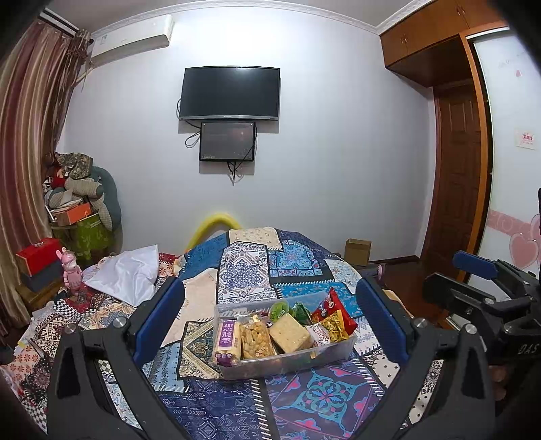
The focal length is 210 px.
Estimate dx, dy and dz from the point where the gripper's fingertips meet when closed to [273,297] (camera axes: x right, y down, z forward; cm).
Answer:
(0.5, 18.2, 41.1)

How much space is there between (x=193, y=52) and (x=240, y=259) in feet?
5.420

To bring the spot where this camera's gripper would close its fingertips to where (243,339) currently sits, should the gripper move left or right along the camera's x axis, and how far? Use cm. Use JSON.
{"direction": "left", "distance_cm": 4.8}

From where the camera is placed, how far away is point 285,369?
305mm

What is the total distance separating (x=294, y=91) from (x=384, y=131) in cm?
89.0

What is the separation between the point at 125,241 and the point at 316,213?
1.691 meters

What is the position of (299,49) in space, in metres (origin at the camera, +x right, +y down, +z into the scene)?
(0.230, -1.410, 1.299)

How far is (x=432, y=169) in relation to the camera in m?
1.710

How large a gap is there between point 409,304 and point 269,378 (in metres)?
1.614

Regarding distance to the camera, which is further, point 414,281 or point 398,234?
point 398,234

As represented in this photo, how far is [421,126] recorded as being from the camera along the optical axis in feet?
5.270

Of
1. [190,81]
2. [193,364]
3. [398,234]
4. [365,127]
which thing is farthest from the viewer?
[398,234]

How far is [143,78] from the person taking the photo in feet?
3.896

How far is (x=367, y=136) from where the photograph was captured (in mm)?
1567

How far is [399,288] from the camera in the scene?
1577 millimetres

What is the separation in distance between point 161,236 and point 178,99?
1117mm

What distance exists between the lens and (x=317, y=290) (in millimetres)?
593

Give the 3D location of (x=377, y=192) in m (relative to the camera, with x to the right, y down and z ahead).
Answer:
(0.970, -0.243, 1.712)

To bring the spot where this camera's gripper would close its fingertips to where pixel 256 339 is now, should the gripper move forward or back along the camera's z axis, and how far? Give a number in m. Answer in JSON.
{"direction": "forward", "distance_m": 0.181}

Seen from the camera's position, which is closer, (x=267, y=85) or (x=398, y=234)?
(x=267, y=85)

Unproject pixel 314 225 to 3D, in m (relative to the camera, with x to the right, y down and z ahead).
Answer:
(0.363, 0.055, 1.709)

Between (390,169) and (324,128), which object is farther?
(390,169)

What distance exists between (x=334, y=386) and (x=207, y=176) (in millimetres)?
1493

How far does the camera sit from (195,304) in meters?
0.517

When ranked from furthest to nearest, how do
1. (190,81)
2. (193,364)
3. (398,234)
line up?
(398,234)
(190,81)
(193,364)

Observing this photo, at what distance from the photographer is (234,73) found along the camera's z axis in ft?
4.089

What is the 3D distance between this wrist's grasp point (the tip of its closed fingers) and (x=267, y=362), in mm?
258
